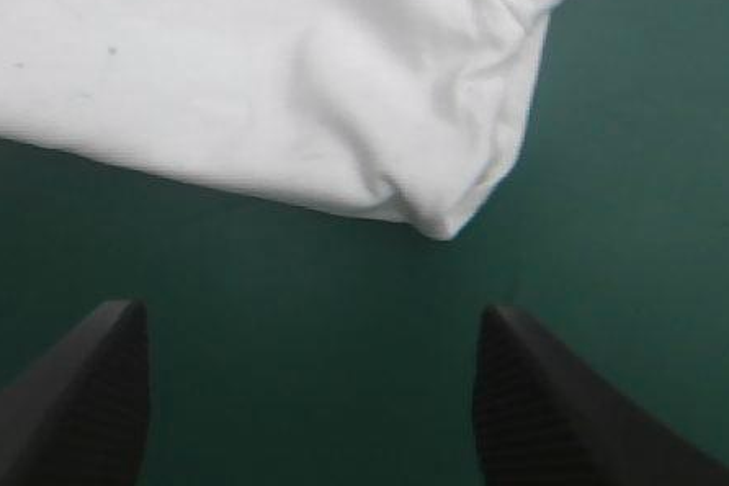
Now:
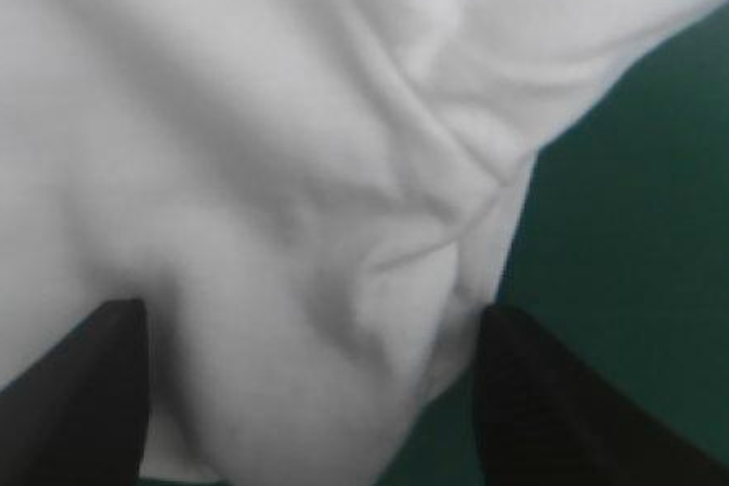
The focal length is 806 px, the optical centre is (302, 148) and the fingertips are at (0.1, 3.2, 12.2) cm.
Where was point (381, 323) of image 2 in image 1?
[468, 104]
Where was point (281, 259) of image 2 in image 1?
[414, 79]
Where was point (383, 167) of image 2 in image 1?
[468, 20]
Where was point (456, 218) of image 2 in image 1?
[505, 48]
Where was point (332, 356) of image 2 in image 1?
[446, 126]
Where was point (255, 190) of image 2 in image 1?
[402, 43]
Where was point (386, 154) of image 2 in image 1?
[470, 13]
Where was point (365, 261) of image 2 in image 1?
[461, 72]
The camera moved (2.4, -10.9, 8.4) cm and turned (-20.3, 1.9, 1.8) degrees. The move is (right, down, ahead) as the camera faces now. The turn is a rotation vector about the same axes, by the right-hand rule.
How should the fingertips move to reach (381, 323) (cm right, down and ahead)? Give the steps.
Same point in image 1: (468, 104)
Lens distortion: small
Without the rotation = (468, 104) rotated by (20.3, -1.9, -1.8) degrees = (447, -205)
Parallax in y = -205 - 323 = -528 px
Pixels from centre = -205 - 148 = -353 px
Depth = (focal length * move down - pixels from centre * move ahead) / parallax = (806 * (-10.9) - (-353) * 8.4) / (-528) = (-8785.4 - (-2965.2)) / (-528) = -5820.2 / (-528) = 11.0 cm
Right of the camera = (x - centre x) * depth / focal length = (381 - 302) * 11.0 / 806 = 1.1 cm
Down from the camera = (y - centre y) * depth / focal length = (323 - 148) * 11.0 / 806 = 2.4 cm
Offset = (right, down, depth) - fingertips = (1.1, 2.4, 11.0) - (0.1, 3.2, 12.2) = (1.0, -0.8, -1.2) cm
Would the fingertips close on that exact spot? maybe
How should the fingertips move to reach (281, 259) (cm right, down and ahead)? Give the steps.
Same point in image 1: (414, 79)
Lens distortion: small
Without the rotation = (414, 79) rotated by (20.3, -1.9, -1.8) degrees = (389, -234)
Parallax in y = -234 - 259 = -493 px
Pixels from centre = -234 - 148 = -382 px
Depth = (focal length * move down - pixels from centre * move ahead) / parallax = (806 * (-10.9) - (-382) * 8.4) / (-493) = (-8785.4 - (-3208.8)) / (-493) = -5576.6 / (-493) = 11.3 cm
Right of the camera = (x - centre x) * depth / focal length = (281 - 302) * 11.3 / 806 = -0.3 cm
Down from the camera = (y - centre y) * depth / focal length = (259 - 148) * 11.3 / 806 = 1.6 cm
Offset = (right, down, depth) - fingertips = (-0.3, 1.6, 11.3) - (0.1, 3.2, 12.2) = (-0.4, -1.6, -0.9) cm
Would the fingertips close on that exact spot? no
